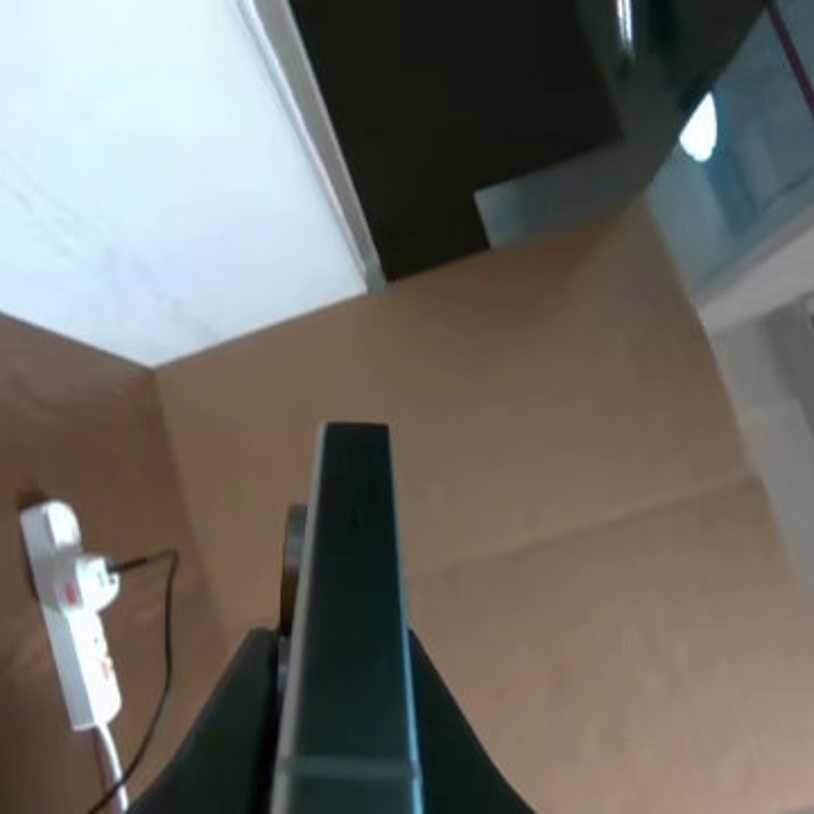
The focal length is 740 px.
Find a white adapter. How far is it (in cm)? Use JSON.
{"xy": [80, 586], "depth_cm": 64.6}
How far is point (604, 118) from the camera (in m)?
1.003
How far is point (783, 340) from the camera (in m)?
3.125
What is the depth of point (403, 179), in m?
0.947
